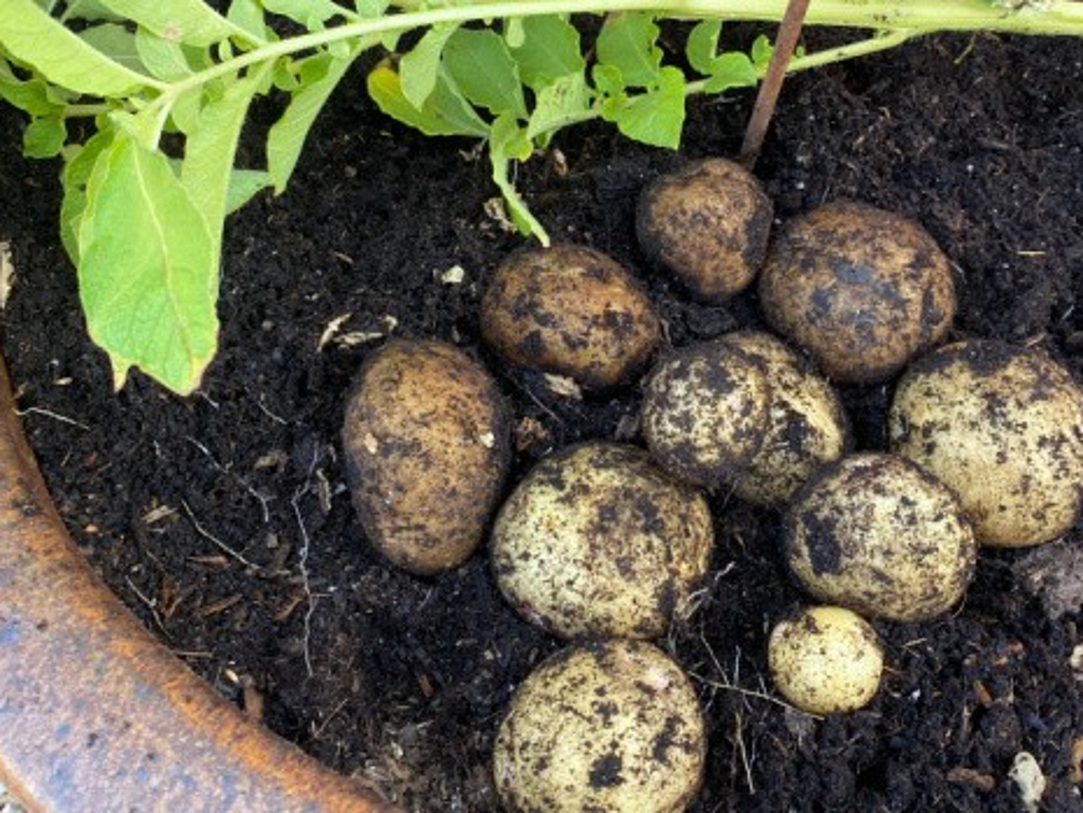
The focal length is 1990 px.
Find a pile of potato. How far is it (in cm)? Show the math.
Position in the image: (699, 446)
Opposite edges: (399, 564), (1063, 369)
Apparent size = √((1063 − 399)² + (564 − 369)²) = 692 px
Physical size ≈ 19.9 cm
Depth = focal length × physical size ÷ apparent size = 1990 × 19.9 ÷ 692 = 57.2 cm
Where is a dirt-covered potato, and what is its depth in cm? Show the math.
Position in the image: (425, 453)
Opposite edges: (422, 343), (429, 574)
Apparent size = √((429 − 422)² + (574 − 343)²) = 231 px
Physical size ≈ 6.6 cm
Depth = focal length × physical size ÷ apparent size = 1990 × 6.6 ÷ 231 = 56.9 cm
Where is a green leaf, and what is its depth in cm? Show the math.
Position in the image: (147, 266)
Opposite edges: (119, 131), (173, 390)
Apparent size = √((173 − 119)² + (390 − 131)²) = 265 px
Physical size ≈ 6.1 cm
Depth = focal length × physical size ÷ apparent size = 1990 × 6.1 ÷ 265 = 45.8 cm
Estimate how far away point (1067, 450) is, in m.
0.59
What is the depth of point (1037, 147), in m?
0.69
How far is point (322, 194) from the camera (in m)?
0.64
